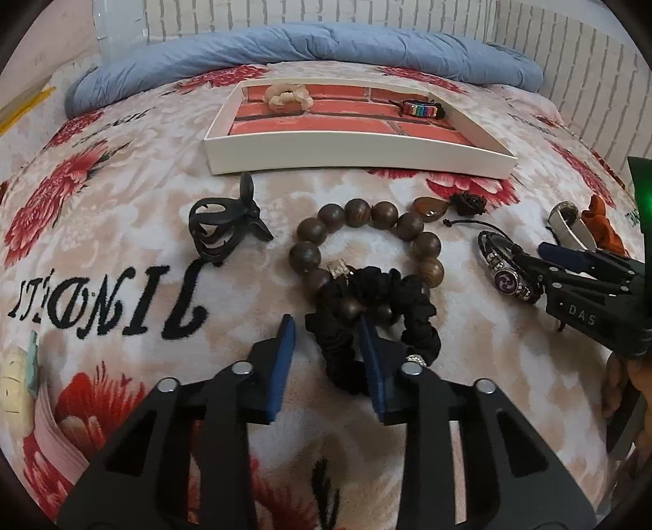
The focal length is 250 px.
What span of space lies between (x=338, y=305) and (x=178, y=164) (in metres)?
0.215

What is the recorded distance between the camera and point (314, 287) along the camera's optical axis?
12.8cm

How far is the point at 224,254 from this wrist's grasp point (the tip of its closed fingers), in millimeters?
70

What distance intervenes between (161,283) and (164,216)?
6.4 centimetres

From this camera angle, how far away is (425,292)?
0.124m

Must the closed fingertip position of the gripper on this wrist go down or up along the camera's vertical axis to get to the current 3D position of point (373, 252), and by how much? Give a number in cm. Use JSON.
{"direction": "up", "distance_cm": 3.9}

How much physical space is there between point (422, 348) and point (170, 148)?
312 millimetres

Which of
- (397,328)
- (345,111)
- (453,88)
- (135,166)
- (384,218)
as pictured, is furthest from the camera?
(453,88)

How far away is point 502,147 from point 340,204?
9.34 inches

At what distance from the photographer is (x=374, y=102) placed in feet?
1.134

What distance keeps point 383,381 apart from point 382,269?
0.289ft

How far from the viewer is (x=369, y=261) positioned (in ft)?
0.515

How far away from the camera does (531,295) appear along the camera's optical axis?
0.130 meters

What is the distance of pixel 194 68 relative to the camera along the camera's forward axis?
52.1cm

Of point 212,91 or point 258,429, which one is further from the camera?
point 212,91

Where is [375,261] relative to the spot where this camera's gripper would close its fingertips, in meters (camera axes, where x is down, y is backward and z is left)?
(-0.033, -0.026, -0.032)

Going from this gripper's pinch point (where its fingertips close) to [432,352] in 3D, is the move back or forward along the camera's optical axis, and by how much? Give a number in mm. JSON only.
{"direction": "back", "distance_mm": 27}

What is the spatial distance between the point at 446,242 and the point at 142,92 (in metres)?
0.925

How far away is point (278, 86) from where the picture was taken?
0.283 m

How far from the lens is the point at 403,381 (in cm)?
7.2

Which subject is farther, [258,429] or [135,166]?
[135,166]

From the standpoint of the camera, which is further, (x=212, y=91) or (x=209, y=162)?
(x=212, y=91)

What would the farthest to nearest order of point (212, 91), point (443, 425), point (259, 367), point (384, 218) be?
1. point (212, 91)
2. point (384, 218)
3. point (259, 367)
4. point (443, 425)

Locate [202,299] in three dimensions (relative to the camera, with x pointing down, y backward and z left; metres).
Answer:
(0.022, -0.129, 0.070)

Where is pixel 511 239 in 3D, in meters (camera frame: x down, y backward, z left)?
(-0.018, -0.179, -0.164)

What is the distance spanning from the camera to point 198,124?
0.892 ft

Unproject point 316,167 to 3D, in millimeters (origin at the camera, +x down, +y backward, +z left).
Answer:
(-81, -211, 8)
